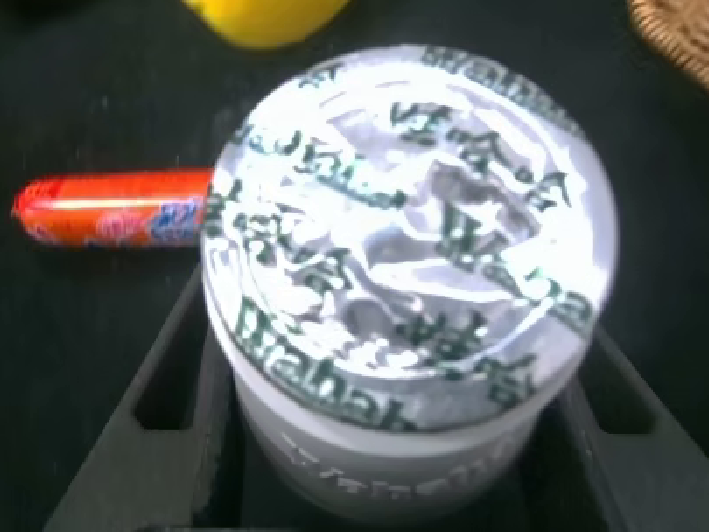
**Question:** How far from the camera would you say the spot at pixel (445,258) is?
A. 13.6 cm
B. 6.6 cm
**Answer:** B.

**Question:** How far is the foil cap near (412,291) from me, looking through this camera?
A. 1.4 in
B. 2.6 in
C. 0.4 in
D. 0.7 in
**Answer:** B.

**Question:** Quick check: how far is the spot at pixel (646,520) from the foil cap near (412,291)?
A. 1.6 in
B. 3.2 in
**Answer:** A.

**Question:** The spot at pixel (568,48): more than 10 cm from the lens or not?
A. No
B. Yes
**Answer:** B.

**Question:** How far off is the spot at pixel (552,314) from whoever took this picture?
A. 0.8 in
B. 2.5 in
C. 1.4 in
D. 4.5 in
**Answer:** B.

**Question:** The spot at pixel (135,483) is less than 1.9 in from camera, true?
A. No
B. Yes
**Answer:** A.

